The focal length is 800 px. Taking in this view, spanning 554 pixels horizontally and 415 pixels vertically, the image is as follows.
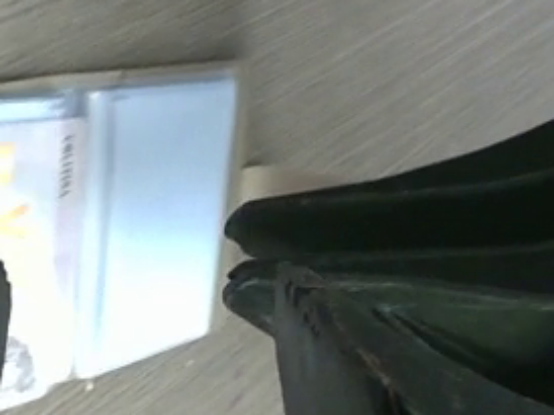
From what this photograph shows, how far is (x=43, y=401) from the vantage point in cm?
25.8

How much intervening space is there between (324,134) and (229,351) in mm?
96

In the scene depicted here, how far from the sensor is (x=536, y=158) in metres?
0.212

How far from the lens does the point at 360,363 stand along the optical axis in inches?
3.76

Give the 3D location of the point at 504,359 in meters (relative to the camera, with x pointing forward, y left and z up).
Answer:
(0.198, -0.053, -0.036)

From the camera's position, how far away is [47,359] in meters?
0.239

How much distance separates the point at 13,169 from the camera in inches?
8.22

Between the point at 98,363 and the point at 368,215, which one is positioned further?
the point at 98,363

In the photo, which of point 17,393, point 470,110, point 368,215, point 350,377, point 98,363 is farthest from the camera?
point 470,110

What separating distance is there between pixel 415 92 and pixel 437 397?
0.299m

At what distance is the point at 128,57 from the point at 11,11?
0.144 feet

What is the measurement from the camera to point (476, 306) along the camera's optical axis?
0.611 feet

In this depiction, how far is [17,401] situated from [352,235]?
113 millimetres

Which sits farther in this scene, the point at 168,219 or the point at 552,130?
the point at 168,219

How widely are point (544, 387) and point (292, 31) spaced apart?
154 millimetres

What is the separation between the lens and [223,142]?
27.1 cm

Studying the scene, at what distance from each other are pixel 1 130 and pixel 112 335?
0.085 metres

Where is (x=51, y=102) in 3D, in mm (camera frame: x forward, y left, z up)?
(214, 63, 29)

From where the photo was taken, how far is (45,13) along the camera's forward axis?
0.691ft

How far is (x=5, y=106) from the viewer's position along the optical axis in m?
0.202

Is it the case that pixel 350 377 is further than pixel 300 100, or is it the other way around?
pixel 300 100

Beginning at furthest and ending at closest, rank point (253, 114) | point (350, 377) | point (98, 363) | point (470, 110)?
point (470, 110)
point (253, 114)
point (98, 363)
point (350, 377)

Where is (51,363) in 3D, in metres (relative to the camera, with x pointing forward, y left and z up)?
(0.241, 0.070, -0.048)
